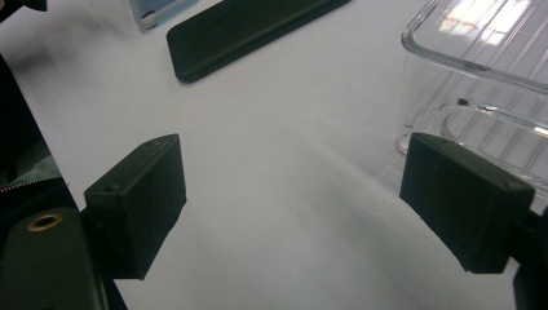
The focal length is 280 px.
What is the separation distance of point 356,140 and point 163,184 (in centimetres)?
11.5

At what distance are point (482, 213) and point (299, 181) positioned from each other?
10.1cm

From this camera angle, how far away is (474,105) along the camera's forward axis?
14.7cm

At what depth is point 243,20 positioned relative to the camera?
236 millimetres

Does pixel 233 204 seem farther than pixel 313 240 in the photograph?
Yes

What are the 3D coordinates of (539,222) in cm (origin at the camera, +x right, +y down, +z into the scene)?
(5.9, 1.5, 6.2)

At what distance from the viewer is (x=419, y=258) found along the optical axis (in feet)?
0.410

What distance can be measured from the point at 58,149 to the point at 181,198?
0.215 meters

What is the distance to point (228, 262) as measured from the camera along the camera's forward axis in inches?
5.94

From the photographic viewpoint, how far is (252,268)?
5.73 inches

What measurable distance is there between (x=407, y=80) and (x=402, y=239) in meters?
0.097

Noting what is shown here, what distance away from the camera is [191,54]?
0.234 m

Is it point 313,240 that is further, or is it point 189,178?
point 189,178

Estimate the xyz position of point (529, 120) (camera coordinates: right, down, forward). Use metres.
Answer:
(0.124, -0.017, 0.136)

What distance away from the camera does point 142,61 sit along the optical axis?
270mm

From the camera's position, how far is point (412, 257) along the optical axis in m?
0.126

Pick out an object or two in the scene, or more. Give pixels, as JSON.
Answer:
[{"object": "clear plastic tray", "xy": [491, 71]}]
